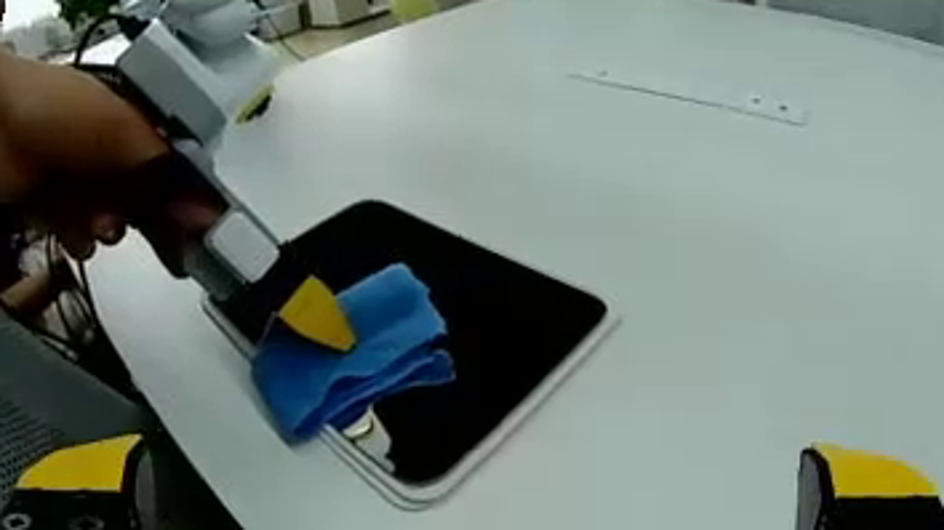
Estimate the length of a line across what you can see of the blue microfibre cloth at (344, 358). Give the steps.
True size: about 10.1 cm
Edge pixels: (264, 397), (438, 314)
Size in the image = sqrt((438 - 264)^2 + (397 - 314)^2) = 193 px
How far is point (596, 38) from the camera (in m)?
0.82
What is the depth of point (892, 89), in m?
0.57
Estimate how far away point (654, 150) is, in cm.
47.8
